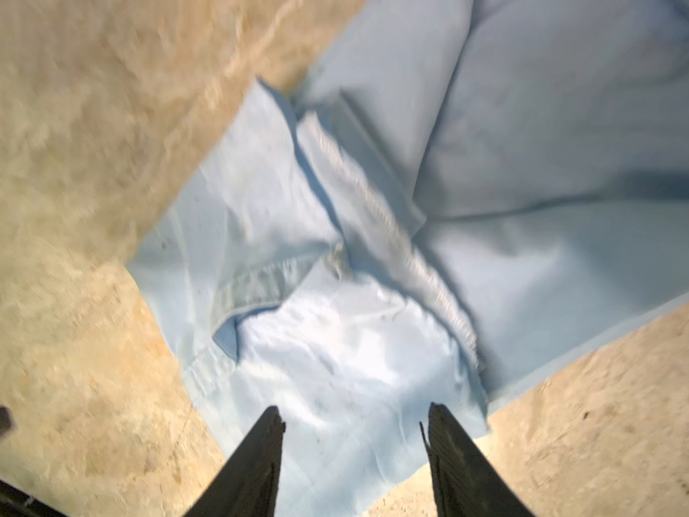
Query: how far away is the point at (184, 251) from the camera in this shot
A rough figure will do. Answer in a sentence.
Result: From the viewpoint of this photo, the point at (184, 251) is 236mm away.
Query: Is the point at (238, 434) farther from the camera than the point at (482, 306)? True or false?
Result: true
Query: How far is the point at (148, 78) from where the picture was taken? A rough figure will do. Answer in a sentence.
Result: Measured from the camera, the point at (148, 78) is 278mm away.
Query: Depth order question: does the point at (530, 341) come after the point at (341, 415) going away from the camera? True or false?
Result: false
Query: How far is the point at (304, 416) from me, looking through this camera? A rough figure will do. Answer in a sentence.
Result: The depth of the point at (304, 416) is 208mm.
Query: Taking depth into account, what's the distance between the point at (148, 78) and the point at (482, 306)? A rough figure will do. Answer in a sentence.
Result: The vector from the point at (148, 78) to the point at (482, 306) has a length of 344mm.
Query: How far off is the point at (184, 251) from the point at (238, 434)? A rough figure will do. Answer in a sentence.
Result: The point at (238, 434) and the point at (184, 251) are 142mm apart.
